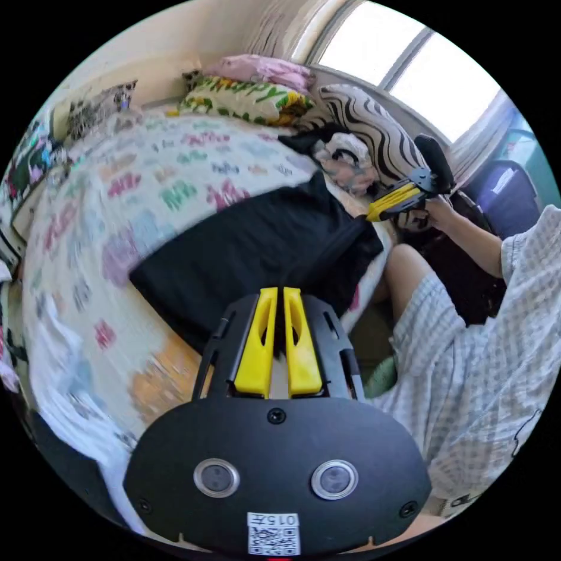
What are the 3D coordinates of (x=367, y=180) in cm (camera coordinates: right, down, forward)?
(37.9, -43.8, 59.4)

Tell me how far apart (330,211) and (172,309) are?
1.654 ft

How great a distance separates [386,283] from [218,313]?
22.13 inches

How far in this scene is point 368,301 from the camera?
45.5 cm

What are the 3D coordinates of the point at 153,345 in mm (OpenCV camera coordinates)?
(-231, 116, 235)

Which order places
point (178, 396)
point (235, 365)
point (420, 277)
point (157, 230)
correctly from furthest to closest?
point (420, 277) → point (157, 230) → point (178, 396) → point (235, 365)

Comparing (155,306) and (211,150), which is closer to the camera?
(155,306)

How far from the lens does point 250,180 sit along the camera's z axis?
450mm

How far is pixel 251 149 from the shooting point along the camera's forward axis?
550mm

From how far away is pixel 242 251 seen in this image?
1.157 ft

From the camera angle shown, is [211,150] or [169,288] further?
[211,150]

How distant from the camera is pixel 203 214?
359 millimetres

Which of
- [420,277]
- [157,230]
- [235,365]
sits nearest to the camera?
[235,365]

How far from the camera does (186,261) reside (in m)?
0.31

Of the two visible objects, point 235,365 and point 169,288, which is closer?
point 235,365

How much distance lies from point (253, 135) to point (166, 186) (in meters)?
0.55

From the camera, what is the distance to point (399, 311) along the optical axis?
0.44 meters

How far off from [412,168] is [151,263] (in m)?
0.92

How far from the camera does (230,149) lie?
513mm

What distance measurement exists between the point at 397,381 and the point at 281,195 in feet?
1.96

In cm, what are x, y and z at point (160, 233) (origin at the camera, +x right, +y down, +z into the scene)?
(-27.2, -10.9, 31.2)

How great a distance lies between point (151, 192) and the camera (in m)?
0.35

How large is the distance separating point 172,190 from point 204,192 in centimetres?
9.6
